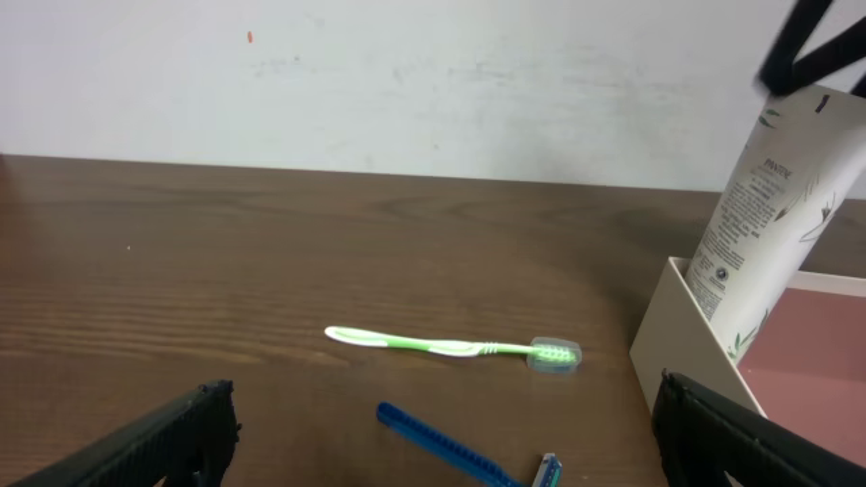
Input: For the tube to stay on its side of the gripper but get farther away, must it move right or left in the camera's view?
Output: Right
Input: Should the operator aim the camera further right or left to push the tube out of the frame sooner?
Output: Left
